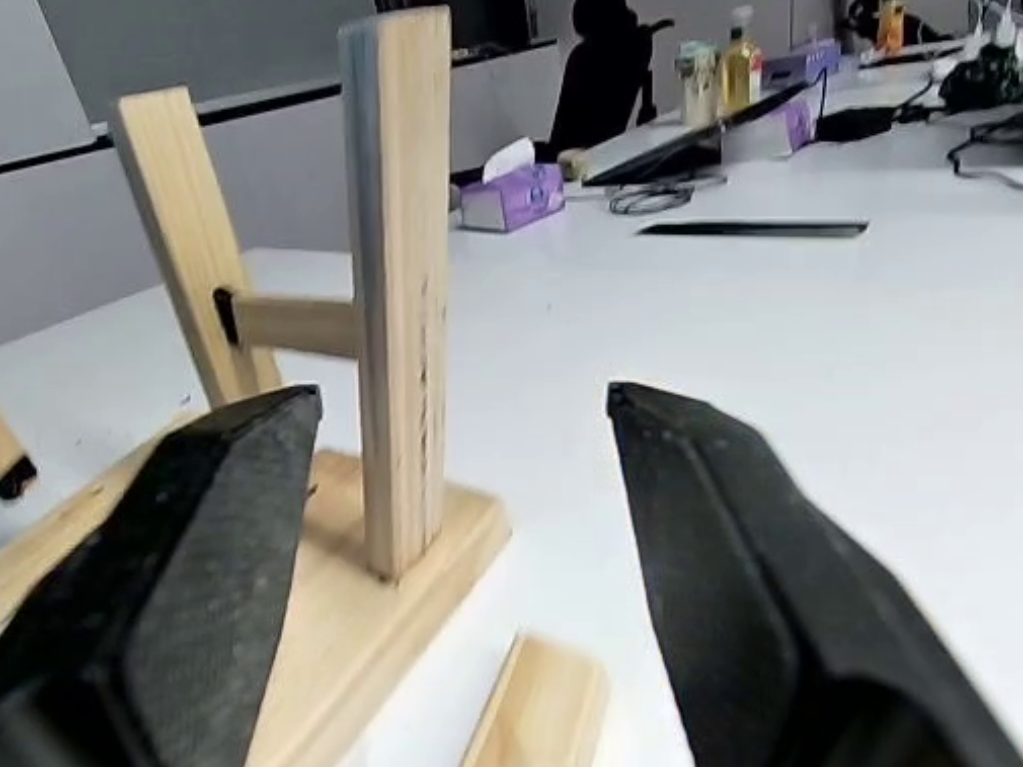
**Question:** Does a 100 mm opening suffice to grasp the purple tissue box at (507, 203) across its width? Yes or no?
**Answer:** Yes

**Question:** Estimate how far the purple tissue box at (507, 203) lies from the wooden bar at (396, 55) in the physical scene. Measure in millimeters. Just the number.
**Answer:** 628

**Question:** The purple tissue box at (507, 203) length? Measure in millimeters. Just the number.
**Answer:** 142

